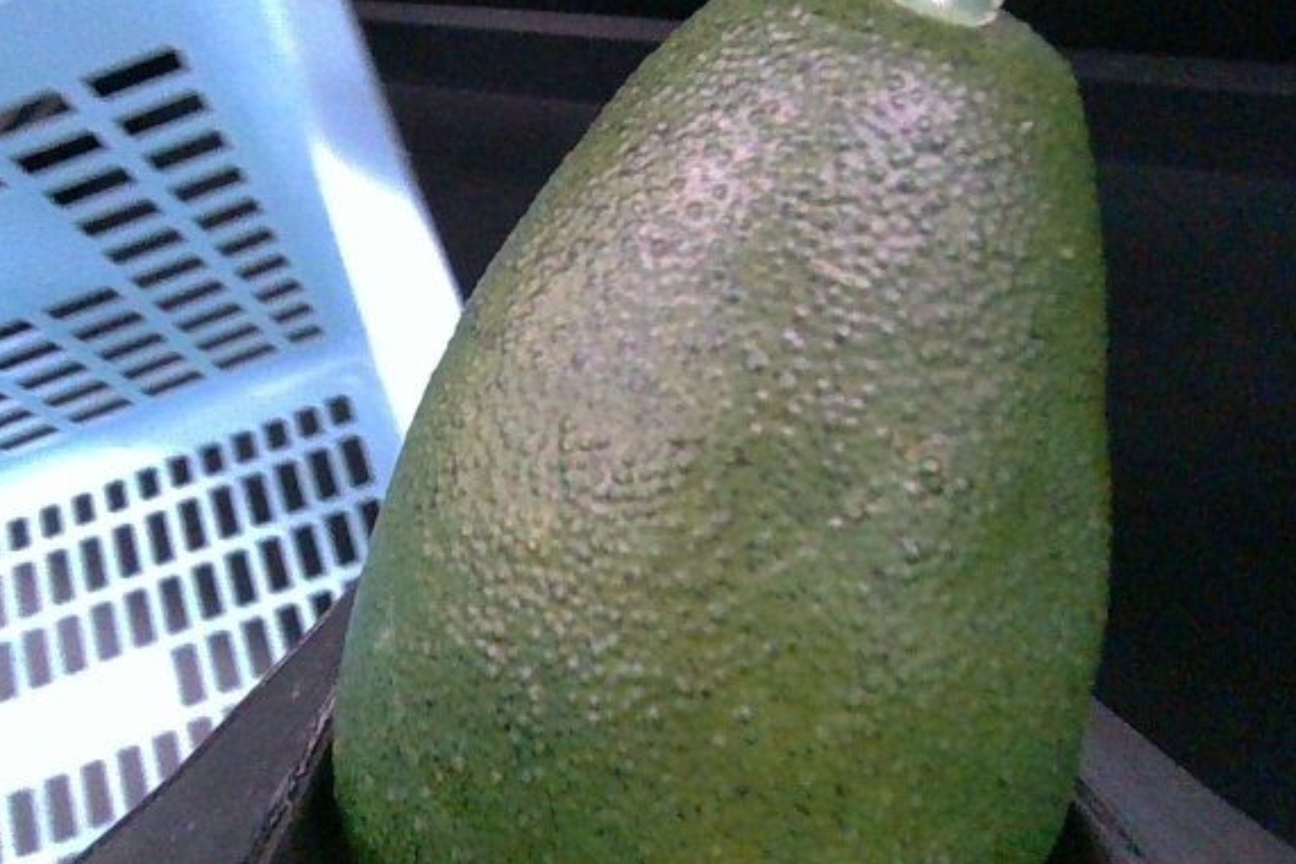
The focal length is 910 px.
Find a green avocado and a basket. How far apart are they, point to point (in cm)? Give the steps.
Green avocado: pixel (747, 490), depth ≈ 5.7 cm
Basket: pixel (123, 173), depth ≈ 26.3 cm
Difference in the image plane ≈ 15.9 cm
Depth difference = 26.3 - 5.7 = 20.6 cm
Distance = √(difference in the image plane² + depth difference²) = √(15.9² + 20.6²) = 26.0 cm
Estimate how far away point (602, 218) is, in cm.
6.4
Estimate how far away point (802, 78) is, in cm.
6.2
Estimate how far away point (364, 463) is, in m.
0.35
